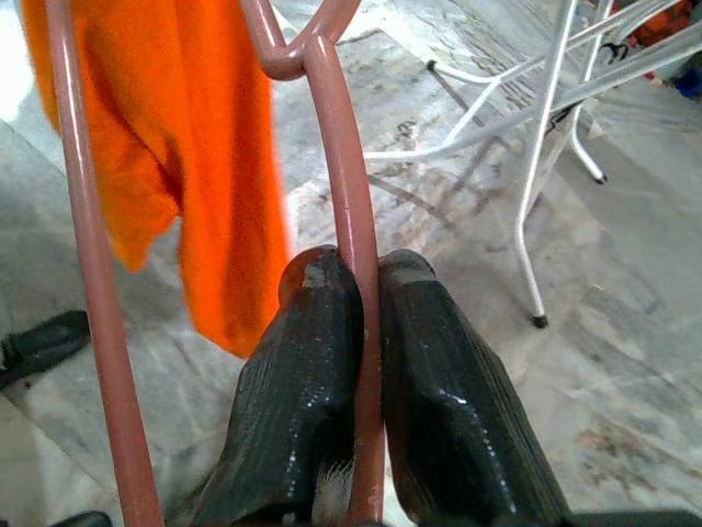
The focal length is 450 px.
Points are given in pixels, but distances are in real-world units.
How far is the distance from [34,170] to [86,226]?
2.770 feet

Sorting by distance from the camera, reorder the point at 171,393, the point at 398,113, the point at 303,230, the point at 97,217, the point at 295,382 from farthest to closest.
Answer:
the point at 398,113, the point at 303,230, the point at 171,393, the point at 97,217, the point at 295,382

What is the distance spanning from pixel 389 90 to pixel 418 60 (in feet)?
0.541

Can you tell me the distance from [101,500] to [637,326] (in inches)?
43.17

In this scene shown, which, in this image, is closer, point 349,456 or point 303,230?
point 349,456

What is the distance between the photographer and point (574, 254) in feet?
3.474

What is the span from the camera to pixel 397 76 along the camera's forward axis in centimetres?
117.9

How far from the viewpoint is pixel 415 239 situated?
96.1cm

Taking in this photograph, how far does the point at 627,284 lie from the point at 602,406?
322mm

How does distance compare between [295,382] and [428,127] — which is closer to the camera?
[295,382]

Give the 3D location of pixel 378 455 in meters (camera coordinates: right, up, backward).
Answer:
(0.005, -0.035, -0.081)

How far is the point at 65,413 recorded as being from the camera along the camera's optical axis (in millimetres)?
674

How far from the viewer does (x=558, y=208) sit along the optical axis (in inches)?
43.94

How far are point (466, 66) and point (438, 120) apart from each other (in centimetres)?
26.3

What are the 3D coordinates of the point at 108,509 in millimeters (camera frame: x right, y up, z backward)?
(-346, -357, -637)

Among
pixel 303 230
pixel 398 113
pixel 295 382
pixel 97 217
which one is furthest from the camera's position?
pixel 398 113

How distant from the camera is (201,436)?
27.60 inches

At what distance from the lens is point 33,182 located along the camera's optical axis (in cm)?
80.6

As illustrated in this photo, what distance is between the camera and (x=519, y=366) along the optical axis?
0.895 meters

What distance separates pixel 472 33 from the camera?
1.360m

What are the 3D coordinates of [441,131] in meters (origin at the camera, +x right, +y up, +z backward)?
(0.230, 0.323, -1.130)

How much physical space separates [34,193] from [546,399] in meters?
1.033

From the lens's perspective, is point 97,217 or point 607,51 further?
point 607,51
